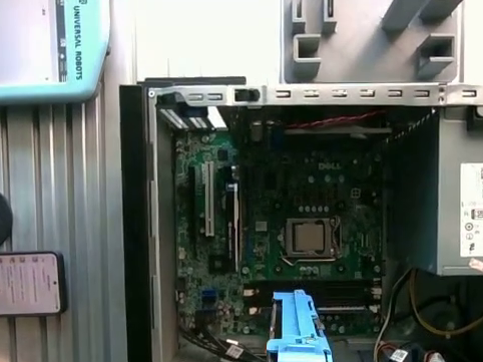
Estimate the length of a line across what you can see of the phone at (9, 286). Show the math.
Actual size ~ 7.7 cm
Endpoints: (9, 253), (10, 316)
Size in the image = sqrt((10 - 9)**2 + (316 - 253)**2) = 63 px
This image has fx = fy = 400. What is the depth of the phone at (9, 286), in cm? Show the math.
Depth = focal length * actual size / size in the image = 400 * 7.7 / 63 = 48.9 cm
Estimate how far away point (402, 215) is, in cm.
42.7
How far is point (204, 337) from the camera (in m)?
0.439
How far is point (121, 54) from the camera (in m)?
0.470
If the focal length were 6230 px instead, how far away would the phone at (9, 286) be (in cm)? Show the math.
Depth = focal length * actual size / size in the image = 6230 * 7.7 / 63 = 761.4 cm
